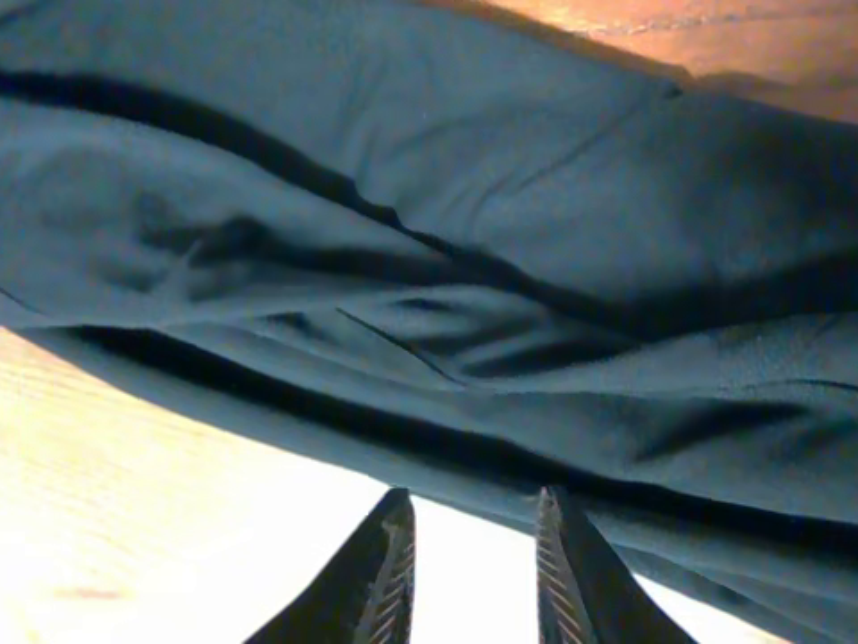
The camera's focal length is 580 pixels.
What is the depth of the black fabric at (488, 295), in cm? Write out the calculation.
True size ≈ 14.6 cm
Edge pixels: (434, 498), (555, 49)
Size in pixels = √((555 − 434)² + (498 − 49)²) = 465 px
Depth = focal length × true size ÷ size in pixels = 580 × 14.6 ÷ 465 = 18.2 cm
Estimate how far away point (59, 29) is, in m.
0.234
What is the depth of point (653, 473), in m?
0.167
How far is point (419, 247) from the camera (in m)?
0.190
